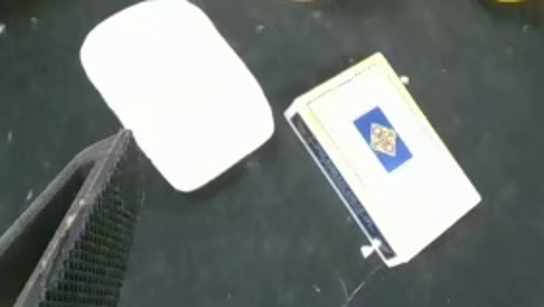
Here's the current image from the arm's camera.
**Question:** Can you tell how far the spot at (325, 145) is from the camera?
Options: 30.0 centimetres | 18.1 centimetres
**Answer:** 30.0 centimetres

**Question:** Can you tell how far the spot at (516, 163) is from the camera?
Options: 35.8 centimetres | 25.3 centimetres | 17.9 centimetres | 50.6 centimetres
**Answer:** 35.8 centimetres

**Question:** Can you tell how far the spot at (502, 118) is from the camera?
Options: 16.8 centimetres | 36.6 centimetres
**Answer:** 36.6 centimetres

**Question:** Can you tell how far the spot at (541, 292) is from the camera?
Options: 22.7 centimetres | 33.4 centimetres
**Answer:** 33.4 centimetres

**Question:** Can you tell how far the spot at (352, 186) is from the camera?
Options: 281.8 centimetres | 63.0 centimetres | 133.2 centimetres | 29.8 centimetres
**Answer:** 29.8 centimetres

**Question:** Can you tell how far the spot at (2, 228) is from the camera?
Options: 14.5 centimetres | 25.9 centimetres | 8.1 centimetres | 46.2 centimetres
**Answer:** 25.9 centimetres

